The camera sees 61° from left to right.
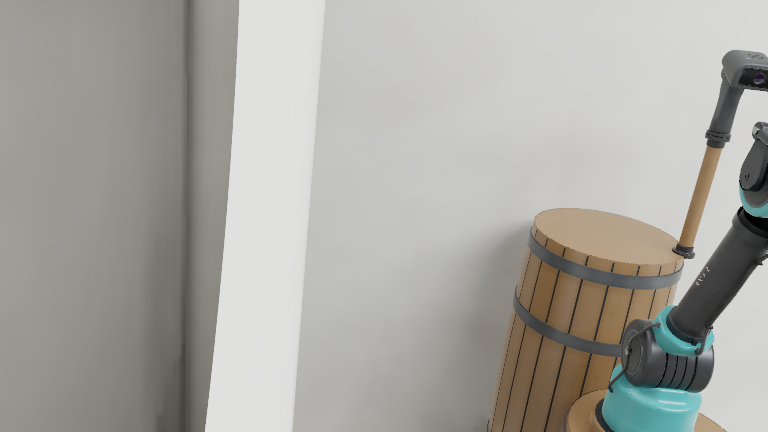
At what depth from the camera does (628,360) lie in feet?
4.054

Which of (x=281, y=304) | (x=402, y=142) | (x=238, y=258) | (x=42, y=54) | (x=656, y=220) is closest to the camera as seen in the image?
(x=238, y=258)

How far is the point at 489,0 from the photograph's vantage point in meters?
1.618

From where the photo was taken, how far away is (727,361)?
206.7cm

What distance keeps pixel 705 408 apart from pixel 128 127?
6.803 feet

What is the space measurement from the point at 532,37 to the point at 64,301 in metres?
1.383

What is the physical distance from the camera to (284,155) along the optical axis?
2.09 inches

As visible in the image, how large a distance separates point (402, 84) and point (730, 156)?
3.099 feet

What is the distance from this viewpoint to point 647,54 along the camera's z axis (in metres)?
1.697

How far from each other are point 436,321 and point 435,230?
0.292 meters

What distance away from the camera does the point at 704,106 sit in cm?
175.9

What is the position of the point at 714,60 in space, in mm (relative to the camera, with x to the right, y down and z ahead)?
(870, -409, 1716)

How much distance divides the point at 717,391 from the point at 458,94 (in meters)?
1.315

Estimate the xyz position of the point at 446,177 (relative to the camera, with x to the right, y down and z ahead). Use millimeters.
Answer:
(170, -105, 1774)

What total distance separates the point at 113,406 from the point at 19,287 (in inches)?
12.35

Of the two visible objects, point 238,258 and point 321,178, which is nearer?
point 238,258

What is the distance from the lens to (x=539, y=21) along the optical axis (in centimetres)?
164.5

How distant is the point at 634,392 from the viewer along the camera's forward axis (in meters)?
1.218

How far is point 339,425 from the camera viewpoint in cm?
203.9

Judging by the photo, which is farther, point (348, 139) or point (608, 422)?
point (348, 139)

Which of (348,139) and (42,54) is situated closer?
(42,54)

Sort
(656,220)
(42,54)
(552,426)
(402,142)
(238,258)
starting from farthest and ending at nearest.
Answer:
(656,220)
(402,142)
(552,426)
(42,54)
(238,258)

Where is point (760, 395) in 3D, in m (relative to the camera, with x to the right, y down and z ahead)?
(1.227, 0.585, 2.126)
